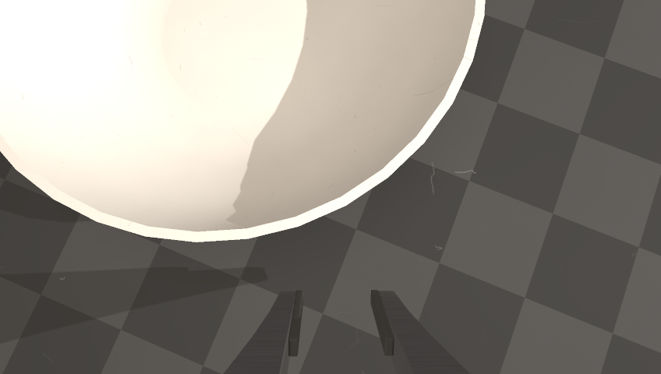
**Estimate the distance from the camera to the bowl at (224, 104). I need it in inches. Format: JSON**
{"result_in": 5.9}

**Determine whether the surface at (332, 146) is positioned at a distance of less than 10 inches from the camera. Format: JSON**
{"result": true}

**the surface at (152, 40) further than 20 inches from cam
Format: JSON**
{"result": false}

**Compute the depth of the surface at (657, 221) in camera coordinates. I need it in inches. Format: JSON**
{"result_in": 5.8}

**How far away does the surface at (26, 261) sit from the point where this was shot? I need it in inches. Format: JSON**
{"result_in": 5.8}

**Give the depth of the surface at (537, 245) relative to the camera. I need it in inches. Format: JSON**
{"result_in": 5.8}

